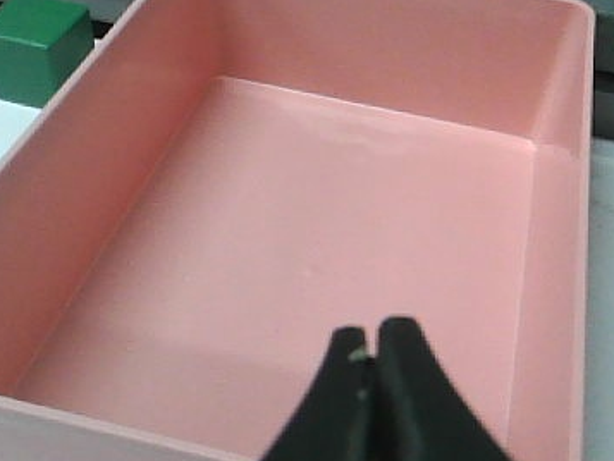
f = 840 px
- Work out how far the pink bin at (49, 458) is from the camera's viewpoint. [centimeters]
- About 29.7 centimeters
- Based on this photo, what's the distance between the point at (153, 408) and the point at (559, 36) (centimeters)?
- About 29.2 centimeters
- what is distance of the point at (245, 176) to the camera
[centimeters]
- About 48.4 centimeters
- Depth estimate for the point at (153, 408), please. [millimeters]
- About 379 millimeters
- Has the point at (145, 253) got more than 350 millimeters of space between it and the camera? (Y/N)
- Y
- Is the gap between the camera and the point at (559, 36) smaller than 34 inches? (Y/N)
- Y
